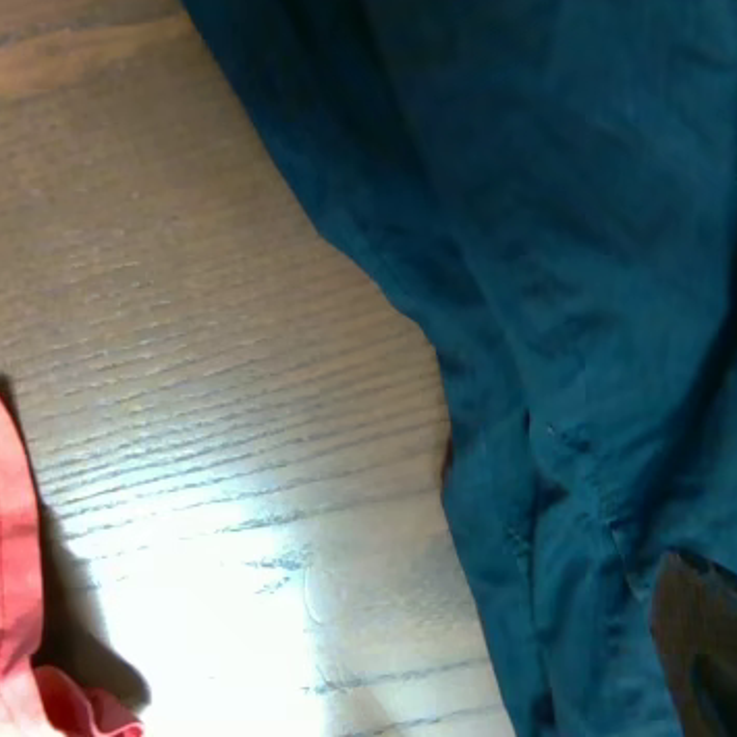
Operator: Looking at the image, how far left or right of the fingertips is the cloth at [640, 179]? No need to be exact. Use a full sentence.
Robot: For the fingers to line up with the cloth at [640, 179], the hand should shift 0.10 meters right.
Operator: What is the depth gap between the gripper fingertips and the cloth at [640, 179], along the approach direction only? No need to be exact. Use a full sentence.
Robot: Ignoring sideways offset, the cloth at [640, 179] is ahead of the fingertips along the approach axis by 0.15 meters.
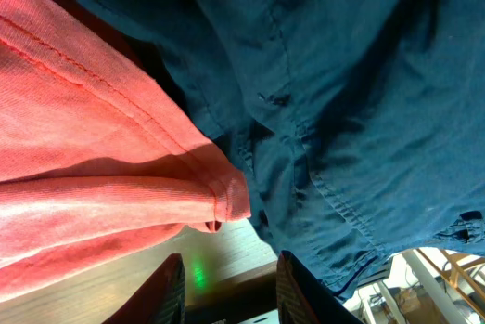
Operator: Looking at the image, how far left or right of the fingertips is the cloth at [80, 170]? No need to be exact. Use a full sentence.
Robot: For the fingers to line up with the cloth at [80, 170], the hand should shift 0.07 meters left.
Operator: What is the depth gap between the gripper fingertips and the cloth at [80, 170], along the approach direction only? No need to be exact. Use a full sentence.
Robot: Ignoring sideways offset, the cloth at [80, 170] is ahead of the fingertips along the approach axis by 0.06 meters.
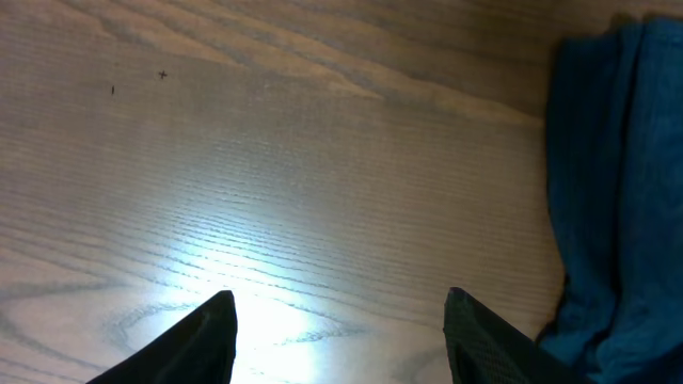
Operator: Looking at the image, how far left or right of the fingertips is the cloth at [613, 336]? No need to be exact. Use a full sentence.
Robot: For the fingers to line up with the cloth at [613, 336], the hand should shift 0.21 meters right.
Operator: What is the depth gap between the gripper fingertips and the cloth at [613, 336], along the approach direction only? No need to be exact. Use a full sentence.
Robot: Ignoring sideways offset, the cloth at [613, 336] is ahead of the fingertips along the approach axis by 0.12 meters.
